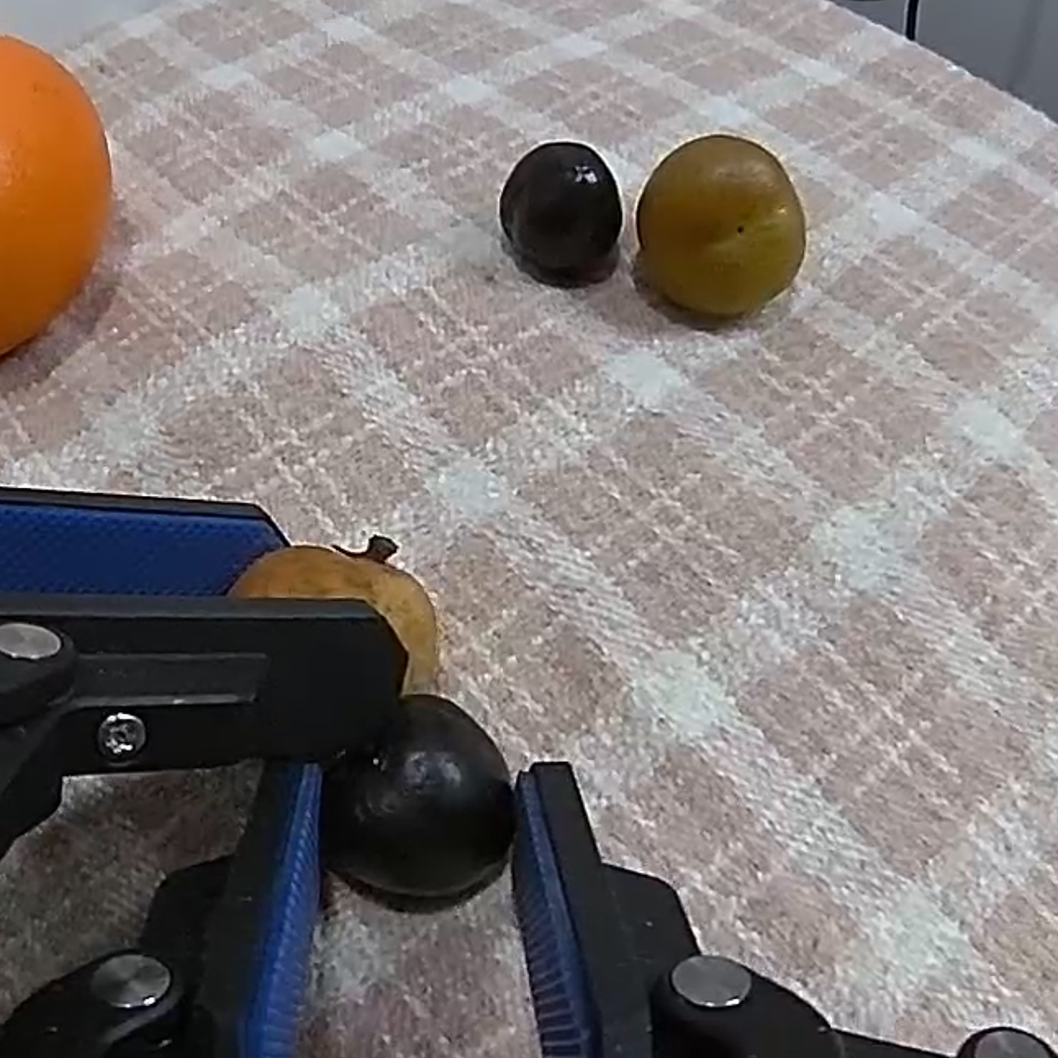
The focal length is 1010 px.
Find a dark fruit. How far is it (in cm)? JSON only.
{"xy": [420, 813], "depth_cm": 11.7}
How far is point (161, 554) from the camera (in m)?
0.138
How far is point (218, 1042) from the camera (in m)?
0.075
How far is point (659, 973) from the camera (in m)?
0.082
